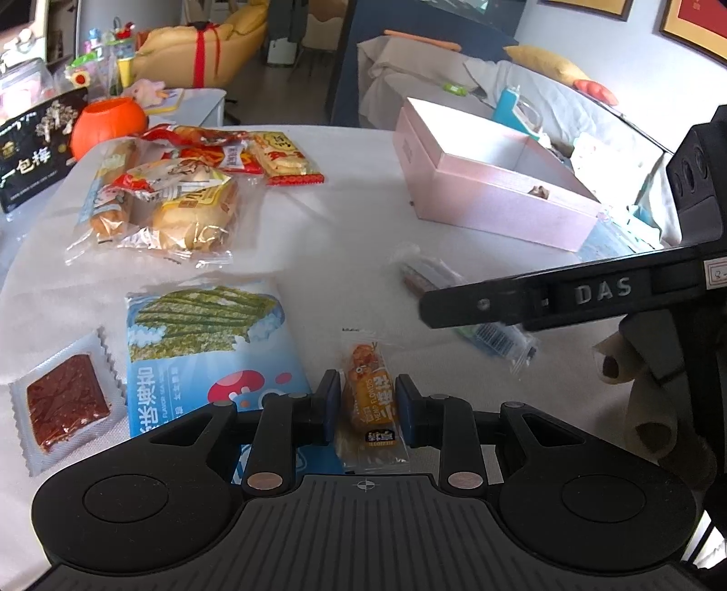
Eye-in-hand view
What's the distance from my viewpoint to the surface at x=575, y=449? That's 6.3 cm.
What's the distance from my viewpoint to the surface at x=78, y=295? That's 16.1 cm.
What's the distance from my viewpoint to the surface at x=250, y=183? That's 28.2 cm.
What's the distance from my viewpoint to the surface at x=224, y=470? That's 7.3 cm.
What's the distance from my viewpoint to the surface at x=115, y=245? That's 19.6 cm.
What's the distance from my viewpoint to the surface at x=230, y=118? That's 163.9 cm.
